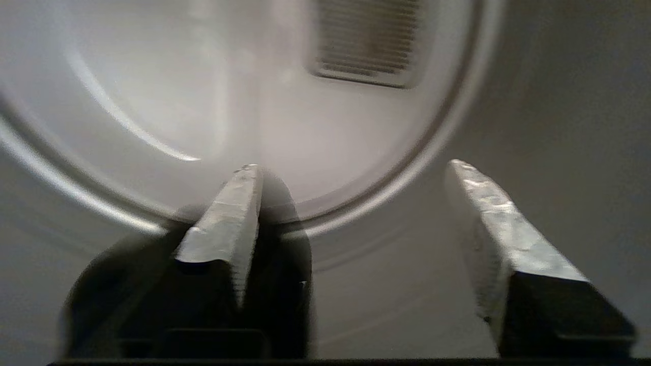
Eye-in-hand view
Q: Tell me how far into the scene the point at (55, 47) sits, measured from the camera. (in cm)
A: 40.3
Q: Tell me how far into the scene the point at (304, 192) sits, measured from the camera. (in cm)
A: 53.2
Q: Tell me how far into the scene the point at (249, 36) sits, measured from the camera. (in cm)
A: 44.3
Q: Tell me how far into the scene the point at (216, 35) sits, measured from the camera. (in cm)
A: 43.9
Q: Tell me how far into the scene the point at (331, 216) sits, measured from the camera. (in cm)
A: 53.6
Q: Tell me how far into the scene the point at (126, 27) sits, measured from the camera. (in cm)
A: 41.6
